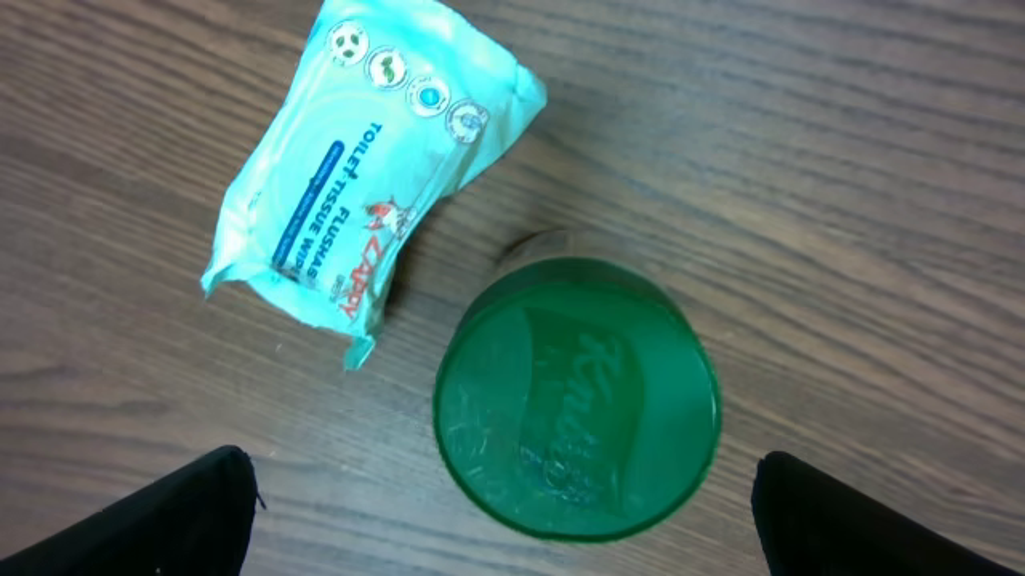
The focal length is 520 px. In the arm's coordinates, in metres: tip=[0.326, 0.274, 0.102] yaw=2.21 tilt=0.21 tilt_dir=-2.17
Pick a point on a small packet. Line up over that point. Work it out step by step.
Small packet: pixel (414, 101)
Going straight down, the gripper lands at: (514, 420)
Gap right in the picture ≈ -0.037 m
Gap up in the picture ≈ 0.075 m
Picture right, in the arm's axes = (cos(yaw), sin(yaw)) = (cos(2.21), sin(2.21)) = (-0.597, 0.803)
Picture up, in the arm's axes = (-sin(yaw), cos(yaw)) = (-0.803, -0.597)
Move = gap right × picture right + gap up × picture up = -0.037 × (-0.597, 0.803) + 0.075 × (-0.803, -0.597) = (-0.038, -0.074) m
Target = tip + move = (0.326, 0.274) + (-0.038, -0.074) = (0.288, 0.200) m
Length of the move = √((-0.038)² + (-0.074)²) = 0.083 m
Lined up to begin with (within 0.02 m)? 0.083 ≥ 0.02, so no
